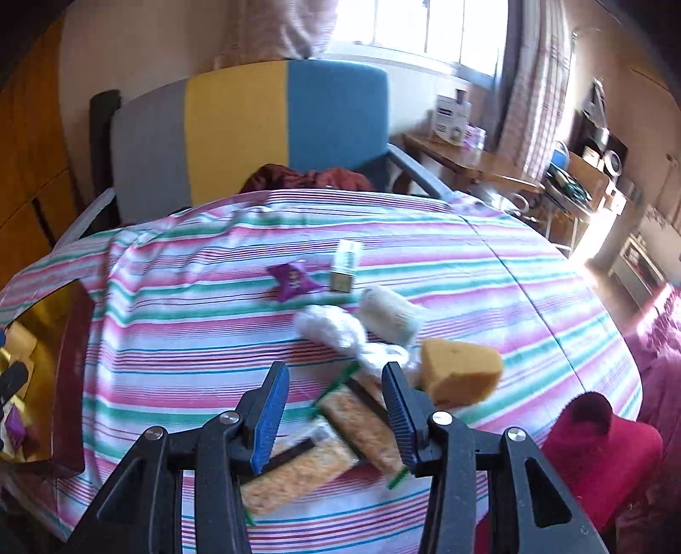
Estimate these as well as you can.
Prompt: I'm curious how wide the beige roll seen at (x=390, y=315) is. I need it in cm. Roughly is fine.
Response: 7 cm

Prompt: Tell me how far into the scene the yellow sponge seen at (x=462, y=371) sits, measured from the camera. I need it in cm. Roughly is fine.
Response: 19 cm

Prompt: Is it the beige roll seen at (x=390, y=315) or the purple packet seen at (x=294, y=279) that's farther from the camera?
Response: the purple packet

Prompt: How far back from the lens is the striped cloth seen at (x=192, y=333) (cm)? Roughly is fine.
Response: 27 cm

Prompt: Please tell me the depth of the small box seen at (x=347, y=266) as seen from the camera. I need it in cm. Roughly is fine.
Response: 32 cm

